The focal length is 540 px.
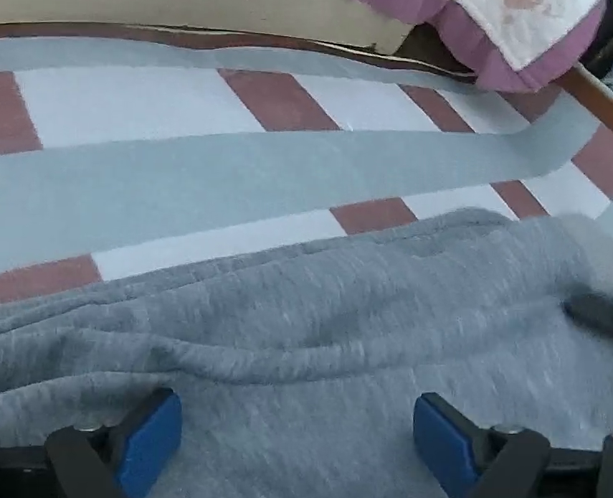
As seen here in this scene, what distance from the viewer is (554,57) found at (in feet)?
1.552

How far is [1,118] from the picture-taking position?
8.83 inches

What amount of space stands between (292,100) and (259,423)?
0.263 metres

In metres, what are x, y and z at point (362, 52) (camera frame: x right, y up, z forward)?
(0.054, 0.189, 0.487)

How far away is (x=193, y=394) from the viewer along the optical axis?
145 millimetres

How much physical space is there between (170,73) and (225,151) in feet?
0.244

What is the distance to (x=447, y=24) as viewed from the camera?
1.673 ft

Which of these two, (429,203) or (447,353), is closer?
(447,353)

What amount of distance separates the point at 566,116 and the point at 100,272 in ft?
1.780

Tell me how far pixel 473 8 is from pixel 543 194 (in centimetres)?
20.0

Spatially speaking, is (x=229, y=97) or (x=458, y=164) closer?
(x=229, y=97)

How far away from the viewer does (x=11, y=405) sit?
0.114 meters

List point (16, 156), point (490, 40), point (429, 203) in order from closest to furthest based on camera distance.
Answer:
point (16, 156) → point (429, 203) → point (490, 40)

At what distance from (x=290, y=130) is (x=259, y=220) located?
0.303 ft

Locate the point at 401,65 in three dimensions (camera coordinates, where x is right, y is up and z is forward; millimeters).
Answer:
(96, 187, 516)

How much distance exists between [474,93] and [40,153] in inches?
18.70

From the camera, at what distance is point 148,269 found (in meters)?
0.209

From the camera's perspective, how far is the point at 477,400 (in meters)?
0.161

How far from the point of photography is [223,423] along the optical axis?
14.0 centimetres

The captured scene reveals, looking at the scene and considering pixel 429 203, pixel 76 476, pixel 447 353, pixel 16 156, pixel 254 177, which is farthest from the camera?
pixel 429 203

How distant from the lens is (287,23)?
42.3 centimetres

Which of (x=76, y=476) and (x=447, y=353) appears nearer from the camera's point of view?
(x=76, y=476)

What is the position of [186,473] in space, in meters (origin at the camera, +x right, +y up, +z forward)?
(-0.032, -0.059, 0.130)
